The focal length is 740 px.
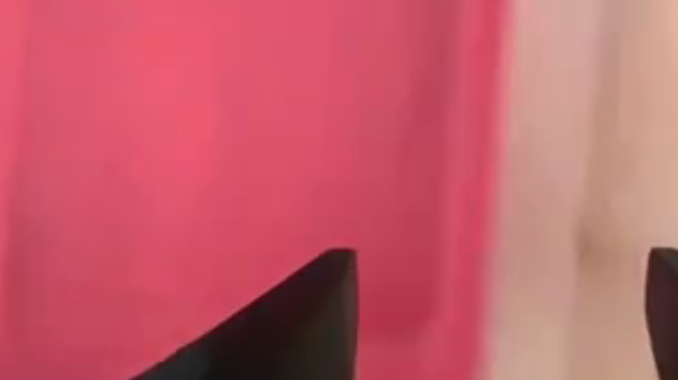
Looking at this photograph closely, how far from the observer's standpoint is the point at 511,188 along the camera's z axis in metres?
0.252

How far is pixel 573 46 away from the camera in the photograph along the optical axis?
0.833 feet

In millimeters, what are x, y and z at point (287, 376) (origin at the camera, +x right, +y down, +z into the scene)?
(-5, 18, 73)

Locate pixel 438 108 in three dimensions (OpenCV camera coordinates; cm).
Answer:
(3.4, -2.8, 25.1)

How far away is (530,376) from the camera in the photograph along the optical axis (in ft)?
0.845

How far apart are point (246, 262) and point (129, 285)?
41 millimetres

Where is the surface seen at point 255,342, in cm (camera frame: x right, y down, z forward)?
(-0.8, 1.5, 7.7)

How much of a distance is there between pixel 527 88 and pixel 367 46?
57 millimetres

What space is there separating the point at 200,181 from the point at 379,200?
0.207ft

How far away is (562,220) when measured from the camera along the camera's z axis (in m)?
0.254

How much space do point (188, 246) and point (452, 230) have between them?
0.305 feet

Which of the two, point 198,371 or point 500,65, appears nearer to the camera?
point 198,371

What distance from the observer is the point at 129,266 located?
27.4cm

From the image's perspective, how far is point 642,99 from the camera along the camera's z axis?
252mm

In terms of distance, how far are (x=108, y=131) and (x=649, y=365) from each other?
0.674 ft

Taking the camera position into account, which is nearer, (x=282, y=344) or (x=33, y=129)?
(x=282, y=344)

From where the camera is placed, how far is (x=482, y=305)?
0.849 feet

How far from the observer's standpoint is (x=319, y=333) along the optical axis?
0.084 meters

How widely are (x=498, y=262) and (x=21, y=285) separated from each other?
0.165 metres

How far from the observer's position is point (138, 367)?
0.267 m

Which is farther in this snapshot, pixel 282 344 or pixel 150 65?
pixel 150 65
